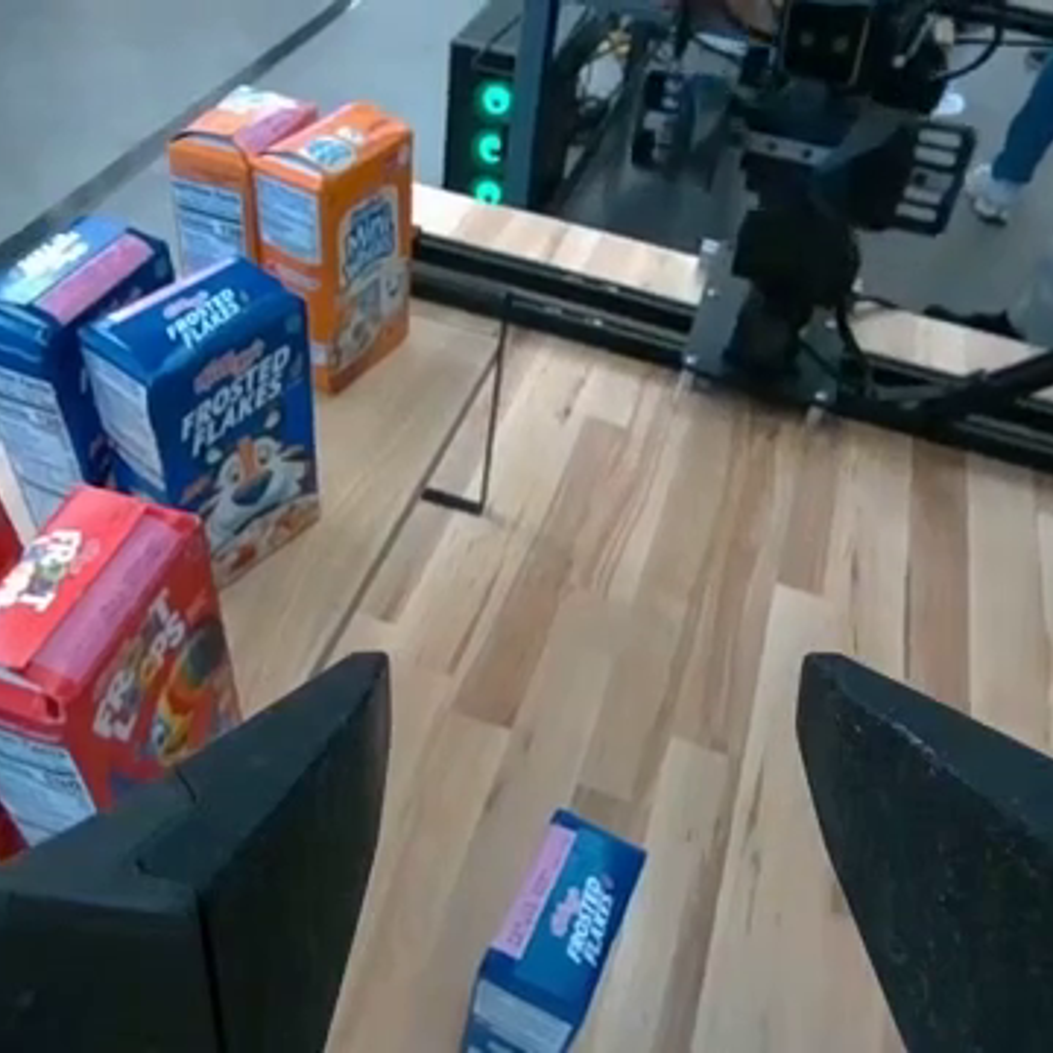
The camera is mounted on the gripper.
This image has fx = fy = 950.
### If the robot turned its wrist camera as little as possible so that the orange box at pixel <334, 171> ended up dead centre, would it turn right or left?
left

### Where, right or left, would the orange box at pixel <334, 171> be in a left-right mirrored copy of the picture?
right

